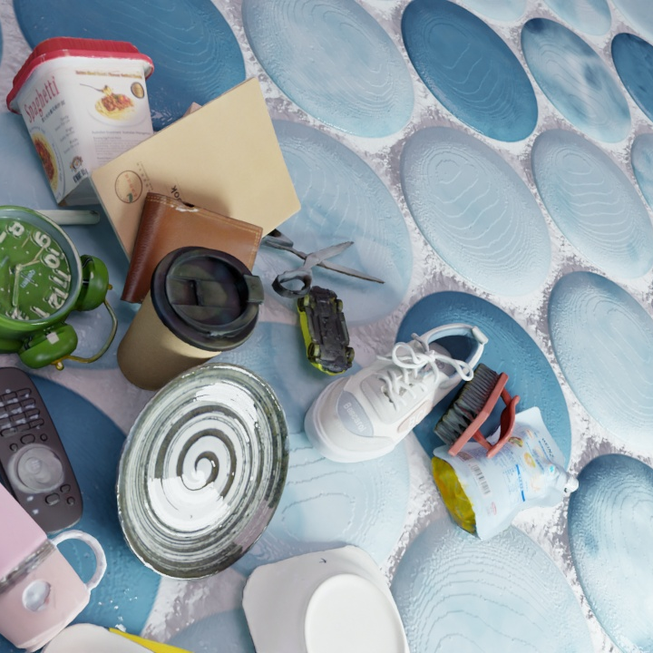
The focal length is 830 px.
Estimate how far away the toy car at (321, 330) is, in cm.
85.1
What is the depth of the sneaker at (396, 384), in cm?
84.6
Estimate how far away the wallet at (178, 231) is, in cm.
76.2
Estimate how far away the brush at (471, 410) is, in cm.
90.0
